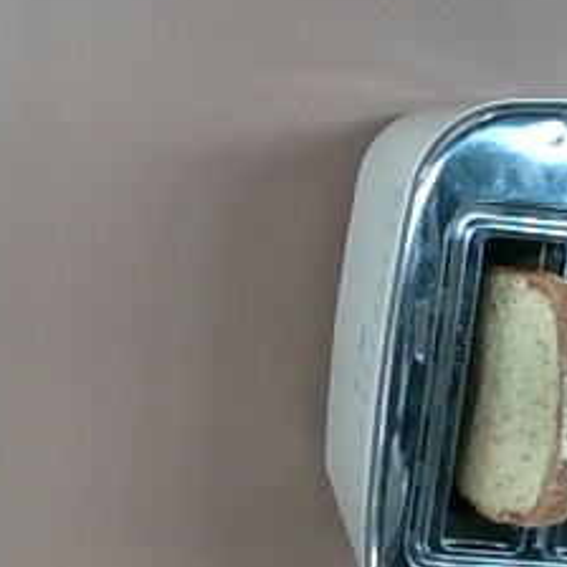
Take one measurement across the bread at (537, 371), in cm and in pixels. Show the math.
True size ≈ 10.3 cm
Endpoints: (518, 525), (550, 274)
Apparent size = √((550 − 518)² + (525 − 274)²) = 253 px
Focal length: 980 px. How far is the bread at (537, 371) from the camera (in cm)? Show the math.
Distance = focal length × true size / apparent size = 980 × 10.3 / 253 = 39.9 cm
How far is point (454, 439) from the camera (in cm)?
42.5
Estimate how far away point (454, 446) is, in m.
0.426
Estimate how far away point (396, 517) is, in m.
0.434
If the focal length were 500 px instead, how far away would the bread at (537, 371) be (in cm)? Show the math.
Distance = focal length × true size / apparent size = 500 × 10.3 / 253 = 20.4 cm
